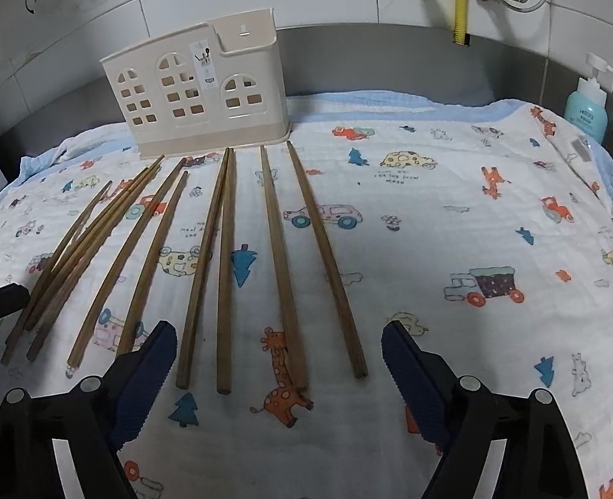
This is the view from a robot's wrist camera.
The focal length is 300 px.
farther item, the spot at pixel (308, 99) vs the spot at pixel (169, 244): spot at pixel (308, 99)
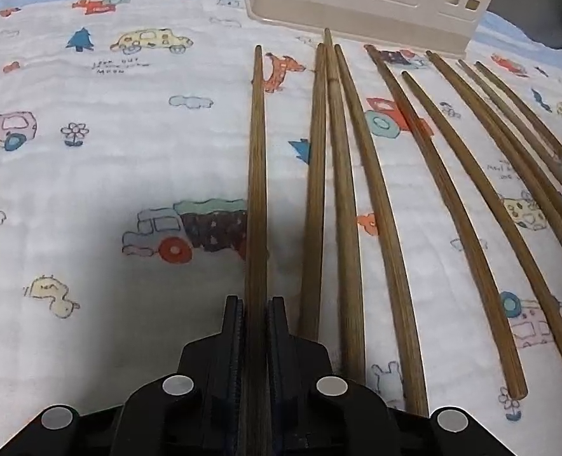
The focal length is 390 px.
farther item, the spot at pixel (32, 224) vs the spot at pixel (418, 294): spot at pixel (418, 294)
